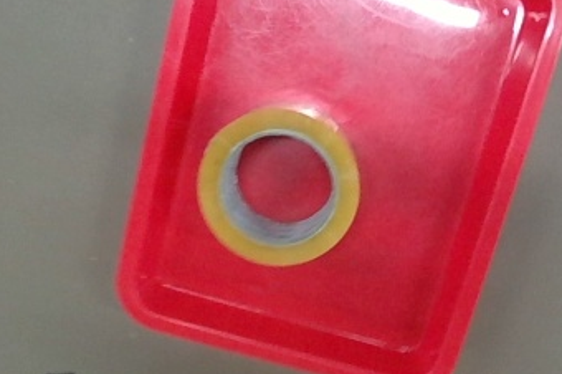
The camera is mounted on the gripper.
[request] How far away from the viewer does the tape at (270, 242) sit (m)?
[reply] 0.473 meters
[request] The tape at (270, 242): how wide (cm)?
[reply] 11.6 centimeters
